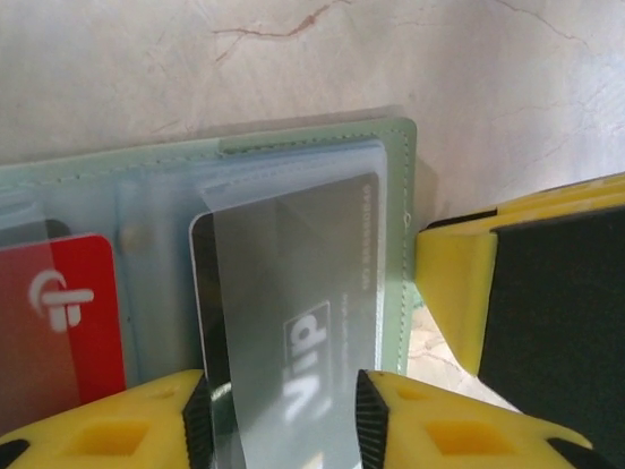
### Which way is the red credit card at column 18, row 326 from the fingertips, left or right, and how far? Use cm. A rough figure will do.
4 to the left

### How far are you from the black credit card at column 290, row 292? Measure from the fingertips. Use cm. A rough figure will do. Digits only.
2

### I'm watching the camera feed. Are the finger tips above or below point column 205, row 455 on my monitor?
above

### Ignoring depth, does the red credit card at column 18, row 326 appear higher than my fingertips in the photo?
yes

